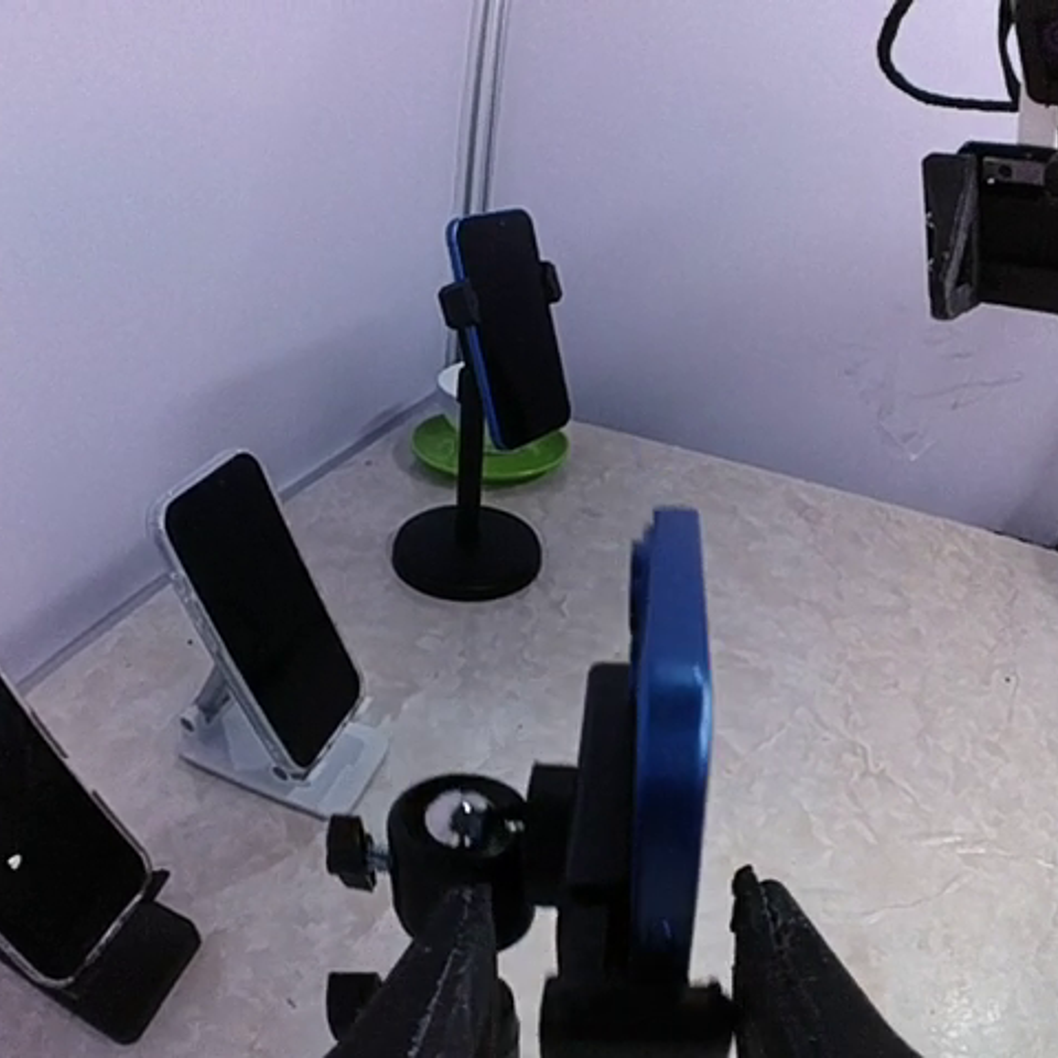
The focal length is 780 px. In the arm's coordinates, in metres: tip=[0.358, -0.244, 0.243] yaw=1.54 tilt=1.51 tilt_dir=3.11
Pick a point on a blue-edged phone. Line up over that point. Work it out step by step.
Blue-edged phone: at (668, 948)
Spot straight below the gripper: (613, 915)
Gap right in the image ≈ 0.006 m
Gap up in the image ≈ -0.008 m
Image right, in the arm's axes = (cos(yaw), sin(yaw)) = (cos(1.54), sin(1.54)) = (0.031, 1.000)
Image up, in the arm's axes = (-sin(yaw), cos(yaw)) = (-1.000, 0.031)
Move = gap right · image right + gap up · image up = 0.006 · (0.031, 1.000) + (-0.008) · (-1.000, 0.031) = (0.008, 0.006) m
Target = tip + move = (0.358, -0.244) + (0.008, 0.006) = (0.366, -0.238) m
Distance to move = √(0.008² + 0.006²) = 0.010 m
Lined up to begin with (within 0.02 m)? 0.010 < 0.02, so yes
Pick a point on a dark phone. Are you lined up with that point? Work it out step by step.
Dark phone: at (516, 362)
Spot straight below the gripper: (613, 915)
Gap right in the image ≈ -0.048 m
Gap up in the image ≈ 0.405 m
Image right, in the arm's axes = (cos(yaw), sin(yaw)) = (cos(1.54), sin(1.54)) = (0.031, 1.000)
Image up, in the arm's axes = (-sin(yaw), cos(yaw)) = (-1.000, 0.031)
Move = gap right · image right + gap up · image up = -0.048 · (0.031, 1.000) + 0.405 · (-1.000, 0.031) = (-0.406, -0.035) m
Target = tip + move = (0.358, -0.244) + (-0.406, -0.035) = (-0.048, -0.279) m
Distance to move = √((-0.406)² + (-0.035)²) = 0.408 m
Lined up (within 0.02 m)? 0.408 ≥ 0.02, so no
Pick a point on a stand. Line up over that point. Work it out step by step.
Stand: at (124, 986)
Spot straight below the gripper: (613, 915)
Gap right in the image ≈ -0.189 m
Gap up in the image ≈ 0.065 m (as if seen from straight overhead; perspective puts the point's pixel below the landing spot)
Image right, in the arm's axes = (cos(yaw), sin(yaw)) = (cos(1.54), sin(1.54)) = (0.031, 1.000)
Image up, in the arm's axes = (-sin(yaw), cos(yaw)) = (-1.000, 0.031)
Move = gap right · image right + gap up · image up = -0.189 · (0.031, 1.000) + 0.065 · (-1.000, 0.031) = (-0.071, -0.187) m
Target = tip + move = (0.358, -0.244) + (-0.071, -0.187) = (0.287, -0.431) m
Distance to move = √((-0.071)² + (-0.187)²) = 0.200 m
Lined up to begin with (within 0.02 m)? 0.200 ≥ 0.02, so no
